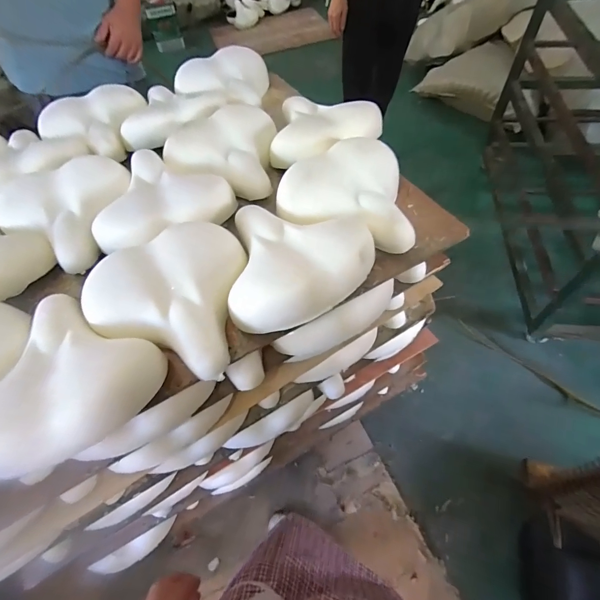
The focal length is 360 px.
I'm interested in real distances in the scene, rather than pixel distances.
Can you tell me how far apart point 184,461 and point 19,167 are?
2.145ft

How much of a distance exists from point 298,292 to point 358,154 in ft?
1.039

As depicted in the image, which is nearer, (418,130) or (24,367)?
(24,367)

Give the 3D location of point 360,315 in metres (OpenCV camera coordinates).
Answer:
(0.100, 0.026, 0.586)

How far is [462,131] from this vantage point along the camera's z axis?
2267 mm

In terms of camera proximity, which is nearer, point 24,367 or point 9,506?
point 24,367

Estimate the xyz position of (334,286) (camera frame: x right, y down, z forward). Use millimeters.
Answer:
(49, -20, 503)

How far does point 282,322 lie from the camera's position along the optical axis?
49.8 cm

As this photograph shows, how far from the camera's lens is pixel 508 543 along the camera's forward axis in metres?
1.044

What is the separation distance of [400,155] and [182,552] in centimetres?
263.2

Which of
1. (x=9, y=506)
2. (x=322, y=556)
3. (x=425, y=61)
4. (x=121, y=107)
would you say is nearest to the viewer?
(x=9, y=506)

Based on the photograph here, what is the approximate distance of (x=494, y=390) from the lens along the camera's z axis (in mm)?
1326

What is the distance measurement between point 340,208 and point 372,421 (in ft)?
3.016

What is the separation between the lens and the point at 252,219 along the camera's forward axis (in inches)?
23.27

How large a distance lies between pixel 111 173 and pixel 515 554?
1.420m

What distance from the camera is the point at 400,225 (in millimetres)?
566

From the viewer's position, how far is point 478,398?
132.9 centimetres

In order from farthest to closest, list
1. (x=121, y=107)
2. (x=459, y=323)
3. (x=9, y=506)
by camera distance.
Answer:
1. (x=459, y=323)
2. (x=121, y=107)
3. (x=9, y=506)

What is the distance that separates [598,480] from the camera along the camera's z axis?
751 millimetres

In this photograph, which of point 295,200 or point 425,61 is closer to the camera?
point 295,200

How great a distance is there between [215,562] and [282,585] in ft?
2.278

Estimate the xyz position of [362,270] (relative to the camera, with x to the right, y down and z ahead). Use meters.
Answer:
(0.094, -0.044, 0.529)

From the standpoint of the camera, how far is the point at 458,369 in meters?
1.373
